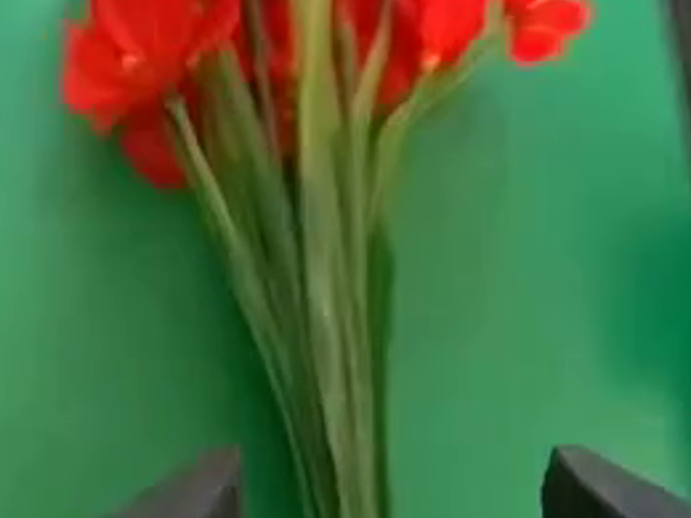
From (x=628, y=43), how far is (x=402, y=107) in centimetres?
9.1

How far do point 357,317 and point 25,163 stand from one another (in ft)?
0.241

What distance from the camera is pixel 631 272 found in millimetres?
214

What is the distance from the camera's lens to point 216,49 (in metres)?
0.172

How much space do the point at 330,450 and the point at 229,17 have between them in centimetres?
8.6

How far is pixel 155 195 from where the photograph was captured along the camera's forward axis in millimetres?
178

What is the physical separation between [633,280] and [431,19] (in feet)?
0.259

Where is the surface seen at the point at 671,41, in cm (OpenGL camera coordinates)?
(9.2, 6.1, -25.6)

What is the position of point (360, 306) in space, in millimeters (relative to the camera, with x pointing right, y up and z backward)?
(3, -10, -170)

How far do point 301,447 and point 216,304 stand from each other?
0.034 metres

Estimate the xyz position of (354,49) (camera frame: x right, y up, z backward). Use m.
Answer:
(0.001, 0.044, -0.189)

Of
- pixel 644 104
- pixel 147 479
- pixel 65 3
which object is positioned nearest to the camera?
pixel 147 479

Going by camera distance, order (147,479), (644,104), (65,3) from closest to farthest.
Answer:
1. (147,479)
2. (65,3)
3. (644,104)

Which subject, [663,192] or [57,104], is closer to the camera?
[57,104]

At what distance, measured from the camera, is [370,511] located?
156 millimetres

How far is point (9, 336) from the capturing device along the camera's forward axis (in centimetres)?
15.5

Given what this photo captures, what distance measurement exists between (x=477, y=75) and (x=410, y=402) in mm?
91

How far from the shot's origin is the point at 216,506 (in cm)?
8.7

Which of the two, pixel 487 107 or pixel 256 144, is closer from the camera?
pixel 256 144

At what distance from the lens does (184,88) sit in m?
0.172

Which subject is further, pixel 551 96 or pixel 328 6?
pixel 551 96

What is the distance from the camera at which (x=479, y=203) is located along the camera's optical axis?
206mm

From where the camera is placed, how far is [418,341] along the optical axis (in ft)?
0.602
